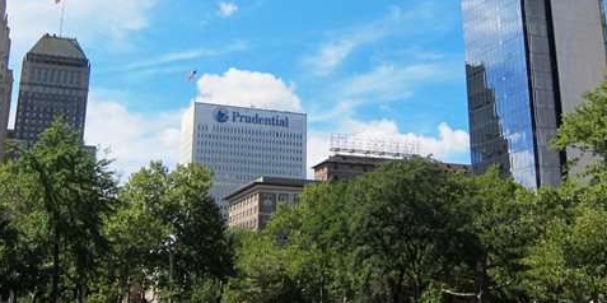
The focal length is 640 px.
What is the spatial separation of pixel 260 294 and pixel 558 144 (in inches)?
1552

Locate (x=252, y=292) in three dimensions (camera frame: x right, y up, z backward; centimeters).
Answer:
(-592, -1648, -7608)

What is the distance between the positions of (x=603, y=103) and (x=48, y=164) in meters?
40.3

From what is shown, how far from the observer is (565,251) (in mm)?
34727

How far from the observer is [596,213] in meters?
36.7

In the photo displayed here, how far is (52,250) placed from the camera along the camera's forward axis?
154 ft

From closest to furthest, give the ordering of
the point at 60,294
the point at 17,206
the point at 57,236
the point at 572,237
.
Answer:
the point at 572,237
the point at 57,236
the point at 17,206
the point at 60,294

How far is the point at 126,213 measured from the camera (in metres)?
61.4

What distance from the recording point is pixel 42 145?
4465 centimetres

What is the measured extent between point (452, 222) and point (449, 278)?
26.4ft

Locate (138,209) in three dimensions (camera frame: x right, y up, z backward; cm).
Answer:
(-1629, -570, -6435)

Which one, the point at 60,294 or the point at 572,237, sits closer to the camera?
the point at 572,237

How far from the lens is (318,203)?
7264 centimetres

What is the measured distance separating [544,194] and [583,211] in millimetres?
9861

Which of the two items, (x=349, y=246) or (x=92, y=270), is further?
(x=349, y=246)

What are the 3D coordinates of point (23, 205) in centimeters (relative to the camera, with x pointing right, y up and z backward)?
(-2282, -439, -5368)

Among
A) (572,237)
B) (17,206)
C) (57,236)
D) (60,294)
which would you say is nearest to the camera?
(572,237)

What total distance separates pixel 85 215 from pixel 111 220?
16.3m

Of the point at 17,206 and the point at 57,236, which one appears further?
the point at 17,206

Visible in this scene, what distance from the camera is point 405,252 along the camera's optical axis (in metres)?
54.3

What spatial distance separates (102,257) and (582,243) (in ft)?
113

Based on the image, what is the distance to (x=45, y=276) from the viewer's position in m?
50.1

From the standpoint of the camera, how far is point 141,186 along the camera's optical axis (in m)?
66.5
